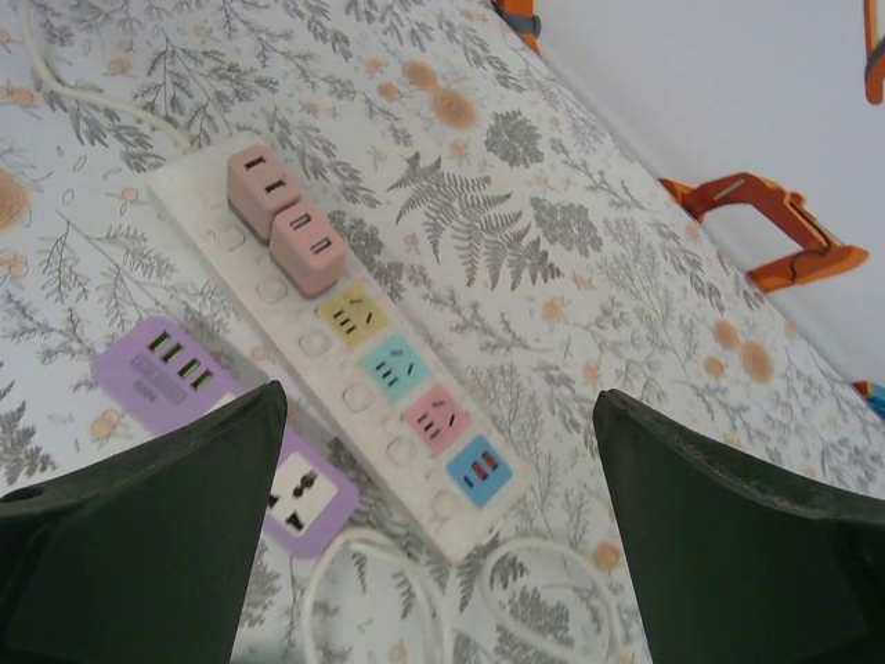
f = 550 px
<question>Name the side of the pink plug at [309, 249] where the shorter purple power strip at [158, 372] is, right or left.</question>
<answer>Left</answer>
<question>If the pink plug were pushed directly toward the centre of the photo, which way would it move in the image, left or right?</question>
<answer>Right</answer>
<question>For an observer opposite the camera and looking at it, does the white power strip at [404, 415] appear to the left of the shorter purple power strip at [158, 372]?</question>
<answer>Yes</answer>
